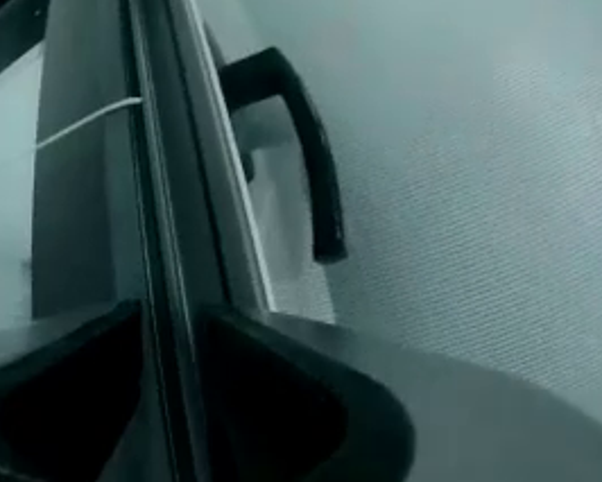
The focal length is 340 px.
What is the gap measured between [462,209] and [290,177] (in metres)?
0.091

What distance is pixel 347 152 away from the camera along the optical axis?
19.1 centimetres

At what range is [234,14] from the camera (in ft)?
0.713

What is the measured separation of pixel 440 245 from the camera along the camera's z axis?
0.178 metres

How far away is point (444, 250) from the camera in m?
0.177

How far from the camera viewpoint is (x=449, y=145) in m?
0.182

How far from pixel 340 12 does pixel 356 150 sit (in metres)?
0.101

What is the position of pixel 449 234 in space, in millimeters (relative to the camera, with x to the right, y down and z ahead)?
(73, -1, 178)

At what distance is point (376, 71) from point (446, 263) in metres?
0.112

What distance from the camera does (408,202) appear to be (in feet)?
0.600

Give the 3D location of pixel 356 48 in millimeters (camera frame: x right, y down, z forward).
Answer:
(41, -115, 198)

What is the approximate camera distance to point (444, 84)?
185 millimetres

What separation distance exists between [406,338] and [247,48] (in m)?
0.202

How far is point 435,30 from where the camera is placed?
0.621ft

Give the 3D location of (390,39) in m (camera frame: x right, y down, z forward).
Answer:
(0.062, -0.117, 0.195)

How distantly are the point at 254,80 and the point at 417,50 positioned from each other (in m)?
0.101

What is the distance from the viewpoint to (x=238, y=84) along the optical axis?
177 millimetres

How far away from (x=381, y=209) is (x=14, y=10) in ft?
2.068
